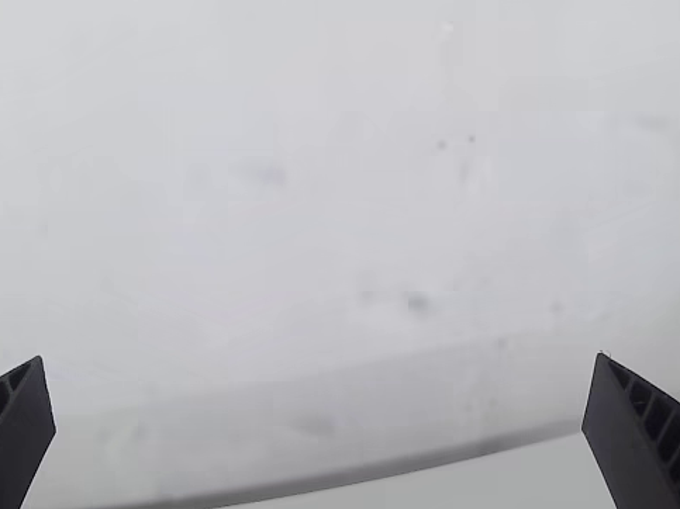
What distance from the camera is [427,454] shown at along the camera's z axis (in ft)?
2.928

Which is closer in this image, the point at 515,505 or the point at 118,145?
the point at 515,505

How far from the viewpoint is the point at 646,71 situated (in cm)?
73.4

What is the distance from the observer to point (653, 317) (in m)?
0.856

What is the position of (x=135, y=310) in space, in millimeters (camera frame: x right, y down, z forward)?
(-213, 57, 791)

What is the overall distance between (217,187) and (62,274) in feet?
0.627

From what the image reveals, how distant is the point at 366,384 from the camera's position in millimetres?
849

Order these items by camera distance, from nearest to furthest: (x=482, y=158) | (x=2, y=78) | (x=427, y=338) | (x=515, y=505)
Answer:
(x=515, y=505) → (x=2, y=78) → (x=482, y=158) → (x=427, y=338)

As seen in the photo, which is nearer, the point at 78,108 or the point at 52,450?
the point at 78,108

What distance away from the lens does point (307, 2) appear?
679 mm

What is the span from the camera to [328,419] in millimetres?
865

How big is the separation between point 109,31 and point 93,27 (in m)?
0.016

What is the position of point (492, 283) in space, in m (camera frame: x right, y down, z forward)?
(0.161, 0.030, 0.811)

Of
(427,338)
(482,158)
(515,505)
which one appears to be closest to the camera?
(515,505)

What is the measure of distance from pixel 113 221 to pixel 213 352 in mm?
180

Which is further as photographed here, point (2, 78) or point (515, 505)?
point (2, 78)

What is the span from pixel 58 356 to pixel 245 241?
0.253 metres

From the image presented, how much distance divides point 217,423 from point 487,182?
15.83 inches

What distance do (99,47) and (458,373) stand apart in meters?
0.516

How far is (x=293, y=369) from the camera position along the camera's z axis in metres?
0.835

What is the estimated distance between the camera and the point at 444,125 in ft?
2.423

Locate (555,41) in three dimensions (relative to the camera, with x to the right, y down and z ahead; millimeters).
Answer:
(212, -212, 712)

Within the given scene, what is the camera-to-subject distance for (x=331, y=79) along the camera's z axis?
28.01 inches
